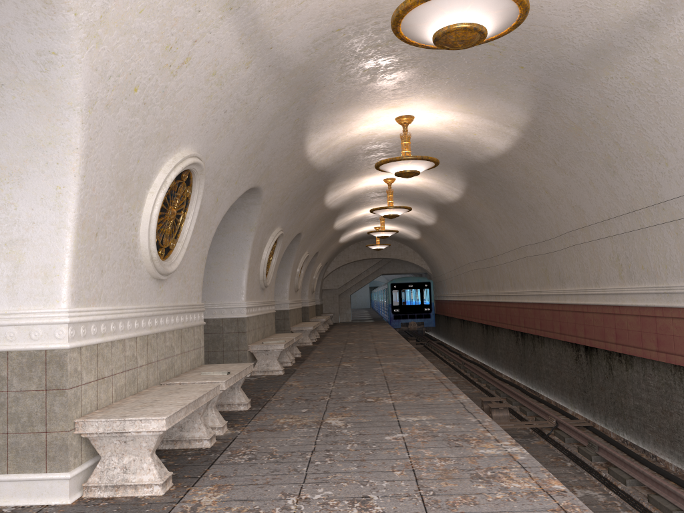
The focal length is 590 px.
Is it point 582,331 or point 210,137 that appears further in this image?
point 582,331

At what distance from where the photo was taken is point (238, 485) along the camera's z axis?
398 cm

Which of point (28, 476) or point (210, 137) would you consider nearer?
point (28, 476)

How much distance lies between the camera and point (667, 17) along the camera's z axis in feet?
15.9

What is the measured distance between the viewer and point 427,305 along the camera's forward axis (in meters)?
28.1

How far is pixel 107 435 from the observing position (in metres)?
3.86

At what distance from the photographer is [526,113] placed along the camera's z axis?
26.2 ft

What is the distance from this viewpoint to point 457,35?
4275 millimetres

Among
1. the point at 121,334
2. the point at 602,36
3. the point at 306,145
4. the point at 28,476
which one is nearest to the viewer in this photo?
the point at 28,476

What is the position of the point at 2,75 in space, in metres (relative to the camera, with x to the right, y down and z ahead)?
(-1.94, -1.03, 3.39)

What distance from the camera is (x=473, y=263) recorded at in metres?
18.1

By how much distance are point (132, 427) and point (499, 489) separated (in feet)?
7.77

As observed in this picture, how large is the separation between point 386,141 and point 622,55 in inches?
208

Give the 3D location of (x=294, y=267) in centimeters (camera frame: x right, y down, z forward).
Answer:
(-130, 30, 1610)

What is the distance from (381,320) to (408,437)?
24902 mm

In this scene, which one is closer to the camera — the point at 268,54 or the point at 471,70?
the point at 268,54

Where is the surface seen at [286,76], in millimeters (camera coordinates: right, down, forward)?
(-576, -1860, 6120)

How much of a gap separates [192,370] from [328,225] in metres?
11.6

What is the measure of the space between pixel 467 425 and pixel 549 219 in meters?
5.93

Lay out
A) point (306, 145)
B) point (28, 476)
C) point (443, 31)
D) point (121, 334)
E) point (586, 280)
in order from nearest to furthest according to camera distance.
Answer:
point (28, 476)
point (443, 31)
point (121, 334)
point (306, 145)
point (586, 280)

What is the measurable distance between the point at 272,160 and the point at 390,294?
2054 cm

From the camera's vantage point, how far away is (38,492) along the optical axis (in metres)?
3.76

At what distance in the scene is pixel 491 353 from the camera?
56.8 ft
